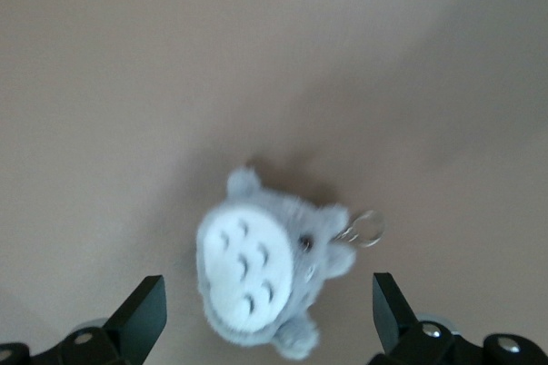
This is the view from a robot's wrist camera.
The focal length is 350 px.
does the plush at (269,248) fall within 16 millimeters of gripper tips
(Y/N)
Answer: N.
